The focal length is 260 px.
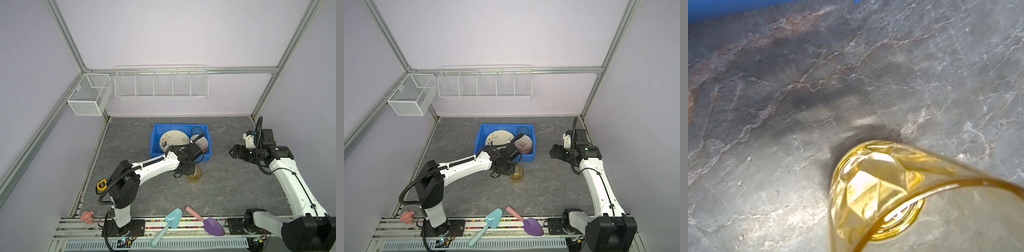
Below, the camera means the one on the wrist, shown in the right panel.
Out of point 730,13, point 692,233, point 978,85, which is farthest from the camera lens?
point 978,85

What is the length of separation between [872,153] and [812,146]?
0.038 metres

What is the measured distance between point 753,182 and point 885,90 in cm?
9.8

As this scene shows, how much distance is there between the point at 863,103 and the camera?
167mm

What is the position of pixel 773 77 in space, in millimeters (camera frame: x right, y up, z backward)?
(-49, 27, -152)

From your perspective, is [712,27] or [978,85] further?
[978,85]

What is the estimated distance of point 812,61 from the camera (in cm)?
15.6

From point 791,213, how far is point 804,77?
0.269 ft

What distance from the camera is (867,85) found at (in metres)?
0.166

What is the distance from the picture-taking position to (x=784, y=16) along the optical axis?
0.484ft

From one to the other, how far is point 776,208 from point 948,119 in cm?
12.4

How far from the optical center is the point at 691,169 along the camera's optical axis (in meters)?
0.151

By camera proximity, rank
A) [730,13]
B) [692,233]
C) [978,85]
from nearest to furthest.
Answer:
[730,13]
[692,233]
[978,85]

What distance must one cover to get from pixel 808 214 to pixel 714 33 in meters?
0.117

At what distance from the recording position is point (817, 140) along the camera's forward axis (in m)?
0.165

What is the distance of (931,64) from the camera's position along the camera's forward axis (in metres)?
0.173

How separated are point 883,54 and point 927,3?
0.038 meters

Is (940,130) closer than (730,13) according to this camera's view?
No

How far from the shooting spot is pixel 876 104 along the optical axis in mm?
170

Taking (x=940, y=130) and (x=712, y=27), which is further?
(x=940, y=130)

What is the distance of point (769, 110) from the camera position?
0.508 ft

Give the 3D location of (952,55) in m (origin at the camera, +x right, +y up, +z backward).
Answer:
(0.058, 0.041, -0.175)

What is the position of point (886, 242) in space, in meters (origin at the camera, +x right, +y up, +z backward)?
(0.019, -0.071, -0.180)
